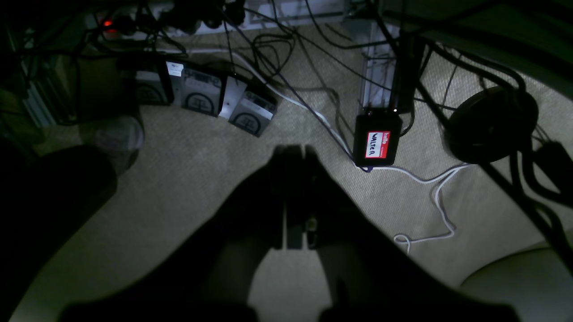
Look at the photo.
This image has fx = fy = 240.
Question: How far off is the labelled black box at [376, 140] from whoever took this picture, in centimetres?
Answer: 56.8cm, roughly.

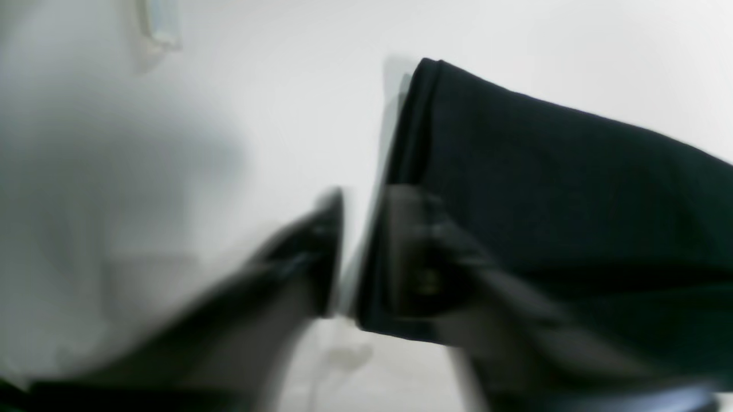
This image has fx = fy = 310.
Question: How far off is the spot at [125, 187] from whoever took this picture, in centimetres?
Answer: 18.8cm, roughly.

